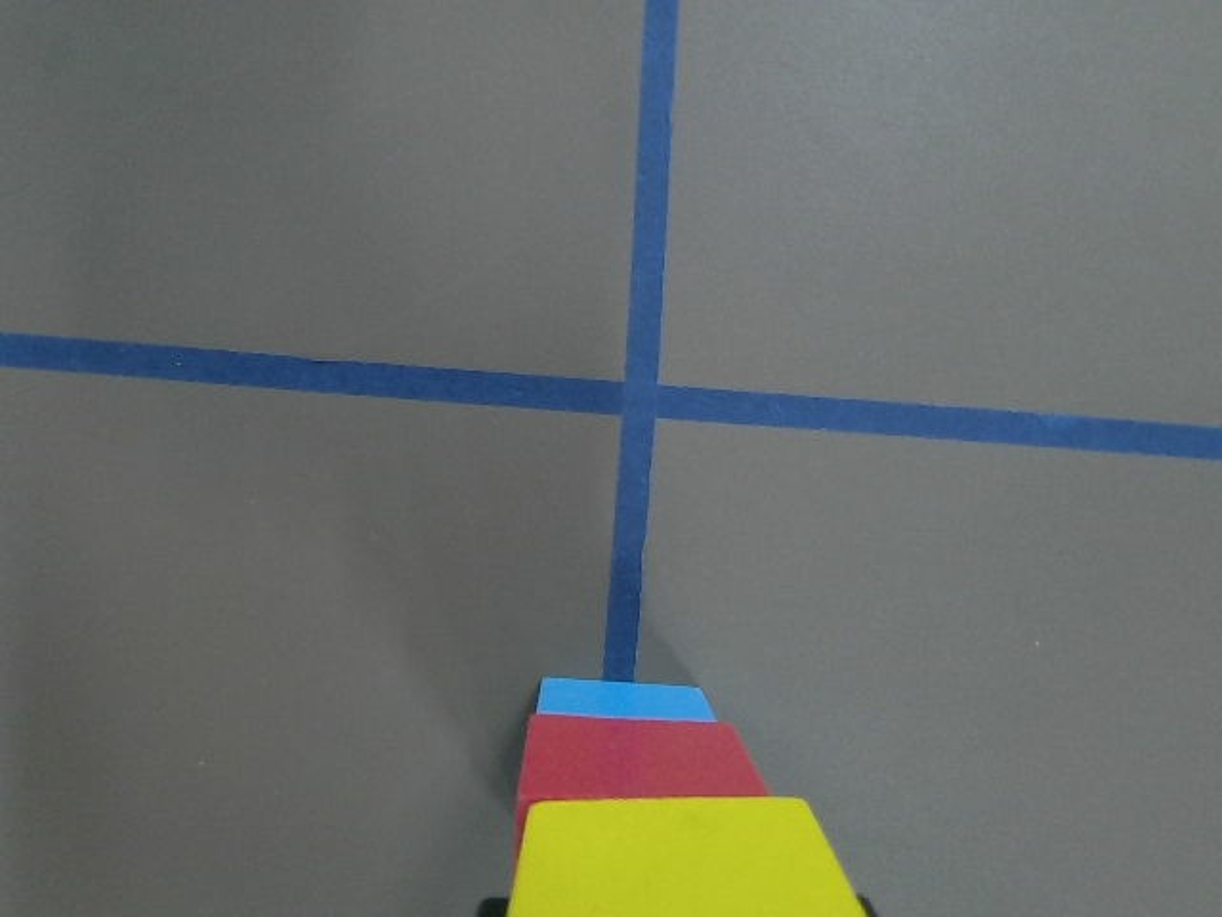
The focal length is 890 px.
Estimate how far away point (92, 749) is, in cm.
26.6
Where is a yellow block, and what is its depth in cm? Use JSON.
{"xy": [608, 858], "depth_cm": 14.3}
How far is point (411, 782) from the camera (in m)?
0.27
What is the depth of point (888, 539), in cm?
26.9
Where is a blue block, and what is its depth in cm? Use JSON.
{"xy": [562, 696], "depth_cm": 25.1}
